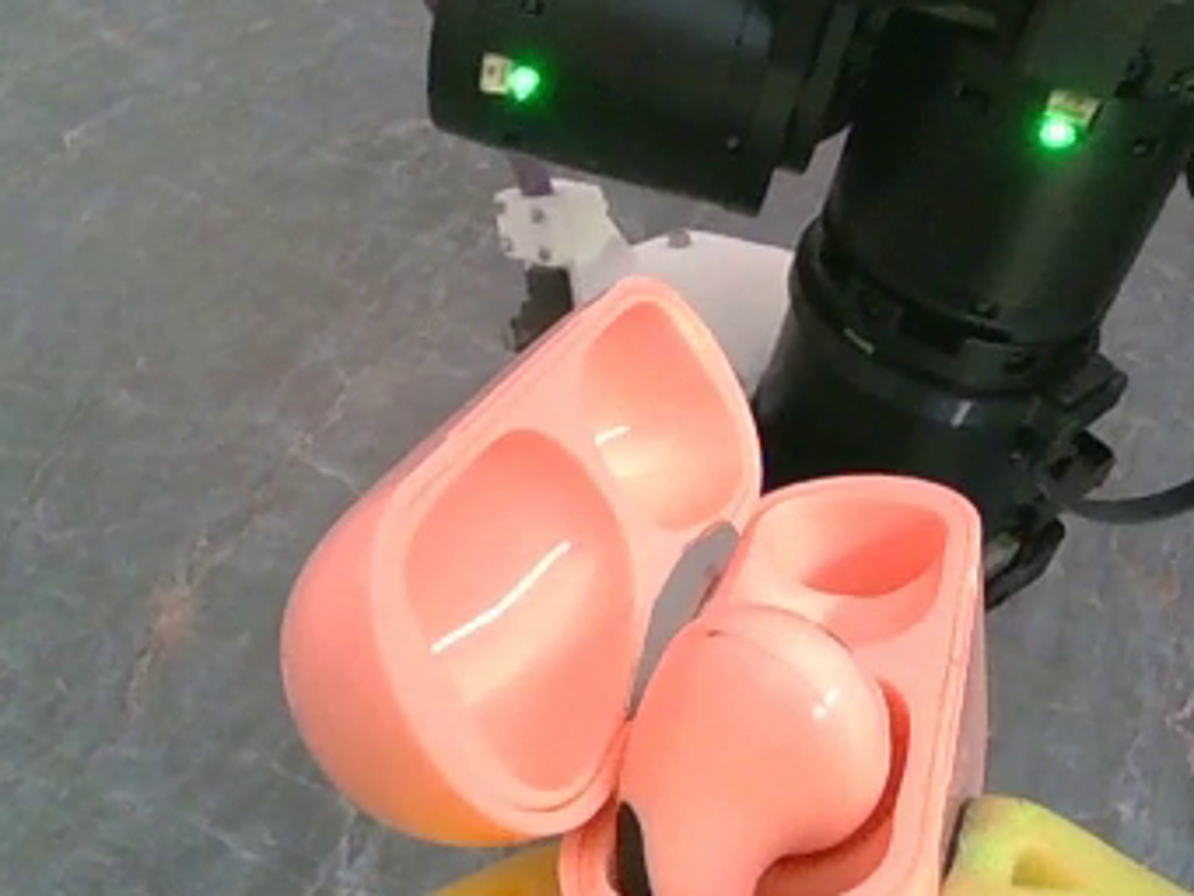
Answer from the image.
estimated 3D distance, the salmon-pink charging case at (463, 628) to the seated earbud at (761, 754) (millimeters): 18
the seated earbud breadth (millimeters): 15
